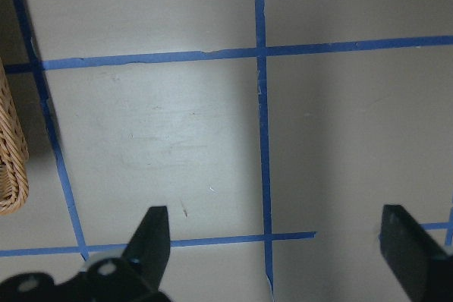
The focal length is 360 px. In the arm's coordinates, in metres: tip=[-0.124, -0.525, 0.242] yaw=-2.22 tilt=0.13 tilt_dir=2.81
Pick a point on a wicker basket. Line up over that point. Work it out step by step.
Wicker basket: pixel (14, 154)
Spot straight below the gripper: (254, 89)
Gap right in the image ~ -0.230 m
Gap up in the image ~ -0.039 m
Image right, in the arm's axes = (cos(yaw), sin(yaw)) = (cos(-2.22), sin(-2.22)) = (-0.605, -0.797)
Image up, in the arm's axes = (-sin(yaw), cos(yaw)) = (0.797, -0.605)
Move = gap right * image right + gap up * image up = -0.230 * (-0.605, -0.797) + (-0.039) * (0.797, -0.605) = (0.108, 0.207) m
New position = tip + move = (-0.124, -0.525) + (0.108, 0.207) = (-0.016, -0.318) m
Distance to move = sqrt(0.108**2 + 0.207**2) = 0.233 m
Lined up before moving (within 0.02 m)? 0.233 >= 0.02, so no
